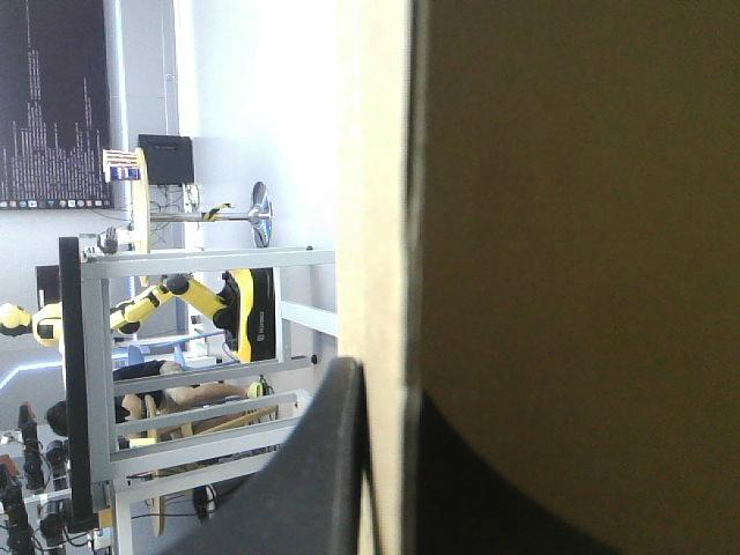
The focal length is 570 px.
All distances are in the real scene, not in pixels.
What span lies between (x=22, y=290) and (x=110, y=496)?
2853 millimetres

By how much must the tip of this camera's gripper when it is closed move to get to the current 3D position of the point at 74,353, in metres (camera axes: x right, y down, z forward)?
(-0.720, 0.227, 1.308)

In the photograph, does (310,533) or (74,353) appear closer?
(310,533)

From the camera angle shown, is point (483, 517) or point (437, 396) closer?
point (483, 517)

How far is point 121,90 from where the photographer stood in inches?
163.17

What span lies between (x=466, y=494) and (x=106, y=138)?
4560 mm

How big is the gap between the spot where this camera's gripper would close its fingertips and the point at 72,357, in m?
1.51

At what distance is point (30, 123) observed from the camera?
388.7 centimetres

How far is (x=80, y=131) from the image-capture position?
406.2 cm

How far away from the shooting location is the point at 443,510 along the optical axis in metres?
0.07

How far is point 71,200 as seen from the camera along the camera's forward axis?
13.308 feet

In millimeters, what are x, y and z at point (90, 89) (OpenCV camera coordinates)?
(-1930, -1124, 4062)

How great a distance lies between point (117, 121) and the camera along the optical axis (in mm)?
4163

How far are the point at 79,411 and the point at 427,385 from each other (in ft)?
5.16

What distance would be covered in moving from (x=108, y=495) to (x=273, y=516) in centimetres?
180.5

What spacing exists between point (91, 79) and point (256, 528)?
459.1 cm

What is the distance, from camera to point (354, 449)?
0.08 m

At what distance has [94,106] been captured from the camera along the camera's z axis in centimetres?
408.6

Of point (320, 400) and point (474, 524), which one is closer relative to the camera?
point (474, 524)

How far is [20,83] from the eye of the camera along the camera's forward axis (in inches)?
150.78

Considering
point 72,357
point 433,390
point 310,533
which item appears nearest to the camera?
point 310,533

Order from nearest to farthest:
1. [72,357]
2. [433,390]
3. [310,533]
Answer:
[310,533] < [433,390] < [72,357]

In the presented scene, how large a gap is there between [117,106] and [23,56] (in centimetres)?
63.0

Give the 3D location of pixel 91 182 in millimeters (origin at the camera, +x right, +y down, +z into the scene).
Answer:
(-1951, -479, 4118)

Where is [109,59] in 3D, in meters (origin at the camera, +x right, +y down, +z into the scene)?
(-1.810, -1.344, 4.087)

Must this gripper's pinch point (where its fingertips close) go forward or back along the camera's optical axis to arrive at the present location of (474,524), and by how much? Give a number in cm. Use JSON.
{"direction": "back", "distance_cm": 5.7}
